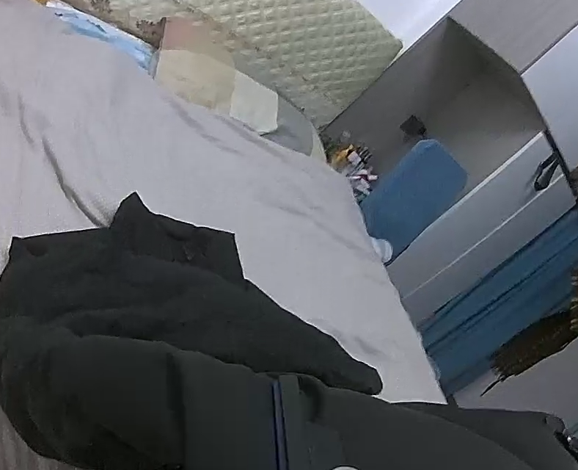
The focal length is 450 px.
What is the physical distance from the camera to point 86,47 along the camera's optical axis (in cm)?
89.5

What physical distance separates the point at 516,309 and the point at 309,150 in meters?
1.574

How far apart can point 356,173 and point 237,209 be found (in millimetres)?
1120

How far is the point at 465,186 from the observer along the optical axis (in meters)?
1.743

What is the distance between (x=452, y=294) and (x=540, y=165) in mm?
933

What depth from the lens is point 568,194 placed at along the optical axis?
74.96 inches

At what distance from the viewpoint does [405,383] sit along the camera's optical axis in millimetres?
994

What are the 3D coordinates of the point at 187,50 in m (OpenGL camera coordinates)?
(-0.291, 0.548, -1.229)

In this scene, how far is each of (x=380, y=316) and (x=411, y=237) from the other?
0.739 metres

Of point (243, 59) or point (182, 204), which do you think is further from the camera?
point (243, 59)

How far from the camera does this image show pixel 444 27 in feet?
5.254

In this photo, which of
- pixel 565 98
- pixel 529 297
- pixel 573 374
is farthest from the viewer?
pixel 529 297

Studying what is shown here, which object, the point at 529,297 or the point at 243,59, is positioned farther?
the point at 529,297

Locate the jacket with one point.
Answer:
(152, 346)

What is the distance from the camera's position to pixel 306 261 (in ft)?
3.323

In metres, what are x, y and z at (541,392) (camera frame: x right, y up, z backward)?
(1.263, -0.746, -1.879)

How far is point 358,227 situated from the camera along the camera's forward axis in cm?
136.0

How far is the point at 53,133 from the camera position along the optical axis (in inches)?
26.61
